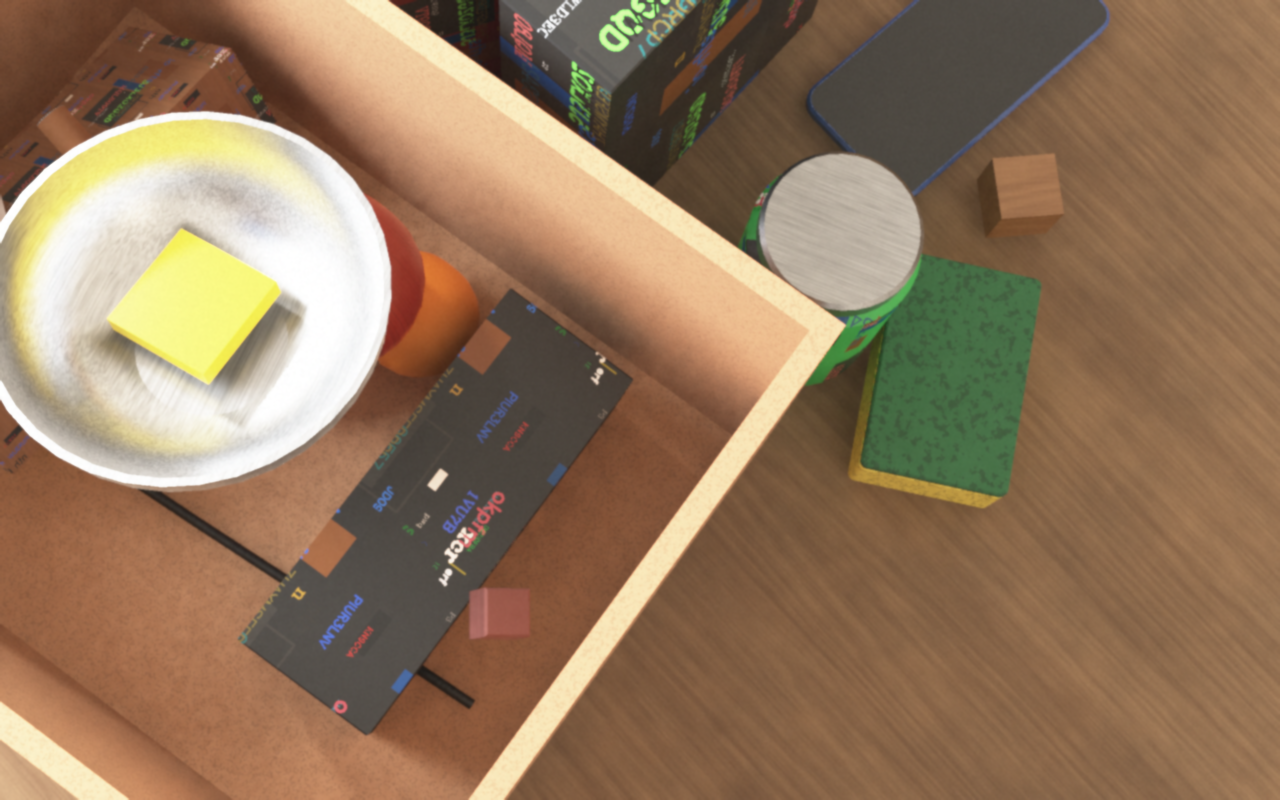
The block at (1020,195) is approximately 40 mm in width.
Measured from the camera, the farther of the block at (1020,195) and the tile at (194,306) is the block.
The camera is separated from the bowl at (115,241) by 727 mm.
